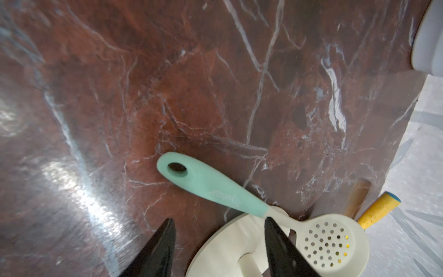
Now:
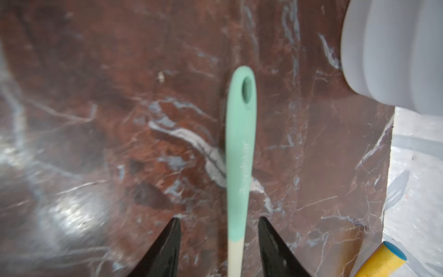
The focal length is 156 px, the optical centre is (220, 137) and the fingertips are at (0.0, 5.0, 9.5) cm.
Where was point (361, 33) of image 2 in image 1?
out of view
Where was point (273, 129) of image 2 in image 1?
[367, 83]
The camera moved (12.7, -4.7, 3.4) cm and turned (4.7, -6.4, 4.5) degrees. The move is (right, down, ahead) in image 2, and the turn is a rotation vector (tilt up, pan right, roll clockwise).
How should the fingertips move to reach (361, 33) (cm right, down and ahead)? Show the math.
In image 1: out of view, so can't triangulate
Depth ≈ 9.7 cm
Right of the camera ≈ 8.8 cm
Down from the camera ≈ -6.1 cm
Offset = (right, down, depth) - fingertips = (8.8, -6.1, 9.7) - (0.0, 5.0, 9.5) = (8.8, -11.1, 0.2) cm
Between the fingers? no
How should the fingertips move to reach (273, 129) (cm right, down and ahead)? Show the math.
In image 1: (367, 83)
Lens distortion: small
Corrected for the turn = (367, 83) rotated by (-4.7, 6.4, -4.5) degrees = (394, 78)
Shift in x = 394 - 273 = 121 px
Pixels from centre = 394 - 220 = 174 px
Depth = (focal length × move right - pixels from centre × move ahead) / shift = (156 × 12.7 - 174 × 3.4) / 121 = (1981.2 - 591.6) / 121 = 1389.6 / 121 = 11.5 cm
Right of the camera = (x - centre x) × depth / focal length = (273 - 220) × 11.5 / 156 = 3.9 cm
Down from the camera = (y - centre y) × depth / focal length = (129 - 137) × 11.5 / 156 = -0.6 cm
Offset = (right, down, depth) - fingertips = (3.9, -0.6, 11.5) - (0.0, 5.0, 9.5) = (3.9, -5.6, 2.0) cm
Between the fingers? no
